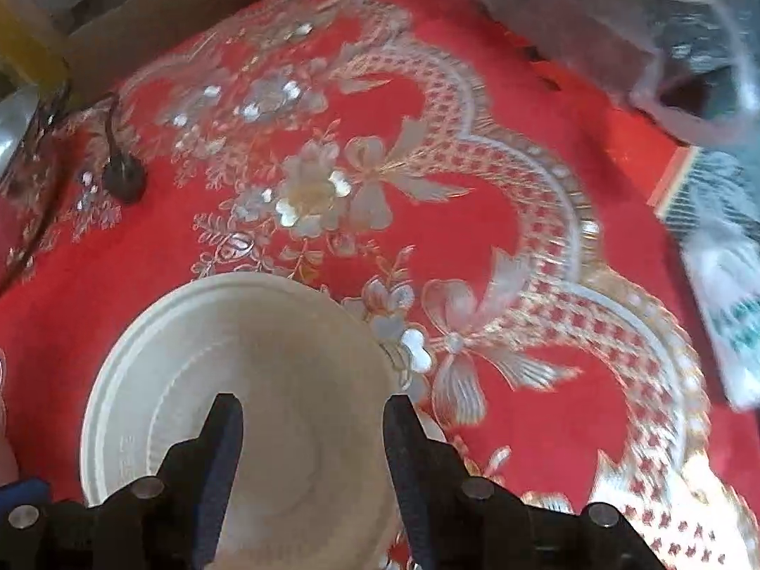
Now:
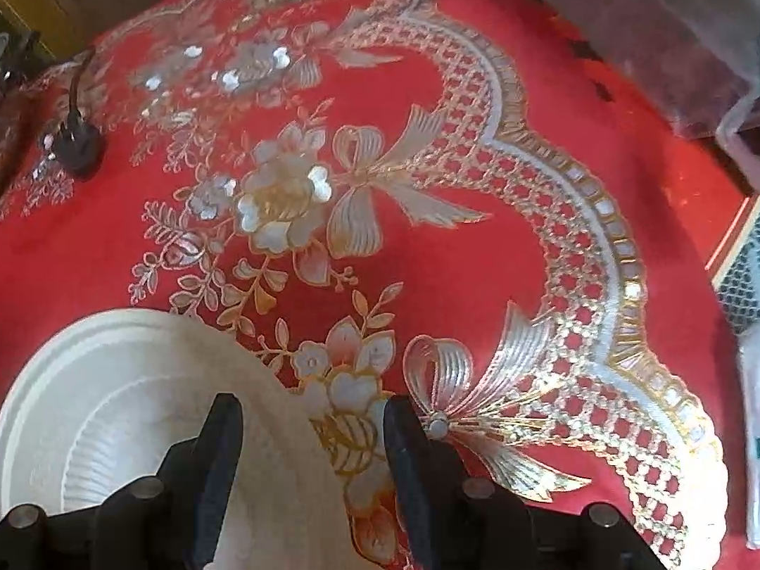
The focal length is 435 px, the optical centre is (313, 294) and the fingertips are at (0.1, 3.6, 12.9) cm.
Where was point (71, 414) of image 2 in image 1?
[151, 389]
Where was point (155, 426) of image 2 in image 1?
[225, 385]
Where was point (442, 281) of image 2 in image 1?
[443, 239]
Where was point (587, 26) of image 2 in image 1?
[533, 34]
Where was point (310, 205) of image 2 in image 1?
[335, 200]
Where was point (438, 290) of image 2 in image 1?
[440, 246]
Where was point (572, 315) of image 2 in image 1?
[545, 250]
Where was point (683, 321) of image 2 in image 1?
[636, 244]
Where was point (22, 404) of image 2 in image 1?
[108, 386]
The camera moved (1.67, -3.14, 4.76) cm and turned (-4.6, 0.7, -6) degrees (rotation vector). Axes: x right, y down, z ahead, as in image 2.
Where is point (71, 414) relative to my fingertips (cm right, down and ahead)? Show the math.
Same point in image 1: (151, 389)
Lens distortion: too large to triangulate
Depth by eye ≈ 14.9 cm
Right of the camera ≈ -9.6 cm
Down from the camera ≈ 4.8 cm
Offset = (right, down, depth) − fingertips = (-9.6, 4.8, 14.9) − (0.1, 3.6, 12.9) = (-9.7, 1.2, 2.0) cm
Between the fingers? no
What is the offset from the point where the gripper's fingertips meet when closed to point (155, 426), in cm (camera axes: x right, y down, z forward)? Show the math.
Same point in image 1: (225, 385)
Lens distortion: too large to triangulate
Depth by eye ≈ 16.1 cm
Right of the camera ≈ -6.3 cm
Down from the camera ≈ 5.3 cm
Offset = (right, down, depth) − fingertips = (-6.3, 5.3, 16.1) − (0.1, 3.6, 12.9) = (-6.4, 1.7, 3.2) cm
Between the fingers? no
